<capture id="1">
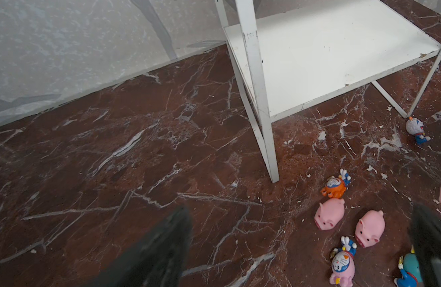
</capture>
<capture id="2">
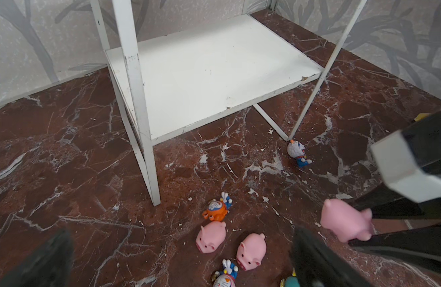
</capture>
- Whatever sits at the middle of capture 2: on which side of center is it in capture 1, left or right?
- Right.
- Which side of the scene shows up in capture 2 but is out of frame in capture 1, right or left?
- Right.
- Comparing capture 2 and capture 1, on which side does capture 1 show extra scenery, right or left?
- Left.
